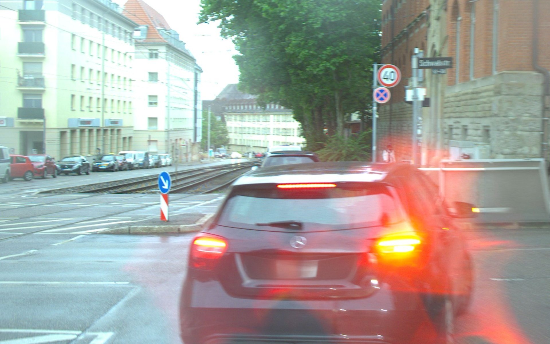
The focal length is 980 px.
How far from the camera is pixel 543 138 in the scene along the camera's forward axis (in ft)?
82.2

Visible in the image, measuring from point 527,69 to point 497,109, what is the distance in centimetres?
233

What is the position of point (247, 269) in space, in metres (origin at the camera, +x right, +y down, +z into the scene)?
(-0.16, 0.62, 6.02)

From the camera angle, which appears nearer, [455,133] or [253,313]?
[253,313]

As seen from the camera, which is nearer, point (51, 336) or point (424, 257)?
point (424, 257)

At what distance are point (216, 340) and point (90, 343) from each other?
2.36 meters

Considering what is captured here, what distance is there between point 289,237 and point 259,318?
20.8 inches

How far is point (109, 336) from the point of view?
8351 mm

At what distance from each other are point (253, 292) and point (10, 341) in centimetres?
292

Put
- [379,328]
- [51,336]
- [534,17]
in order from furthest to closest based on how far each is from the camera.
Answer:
1. [534,17]
2. [51,336]
3. [379,328]

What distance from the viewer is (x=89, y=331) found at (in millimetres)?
8542

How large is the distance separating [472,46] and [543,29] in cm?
722

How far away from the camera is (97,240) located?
55.9 ft

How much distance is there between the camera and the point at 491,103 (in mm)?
28251

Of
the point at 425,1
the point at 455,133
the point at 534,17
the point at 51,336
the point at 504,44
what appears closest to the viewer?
the point at 51,336

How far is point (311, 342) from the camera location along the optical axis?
18.8ft

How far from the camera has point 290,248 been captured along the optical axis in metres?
5.85

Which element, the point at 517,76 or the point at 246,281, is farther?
the point at 517,76

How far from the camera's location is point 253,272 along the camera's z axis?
5.90 meters

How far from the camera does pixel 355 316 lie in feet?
18.9

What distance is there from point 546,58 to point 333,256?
20.5 m

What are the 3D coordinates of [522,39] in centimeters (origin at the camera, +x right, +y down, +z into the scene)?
(640, -327, 2514)

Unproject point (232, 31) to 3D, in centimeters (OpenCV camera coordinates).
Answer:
(-264, -892, 6412)
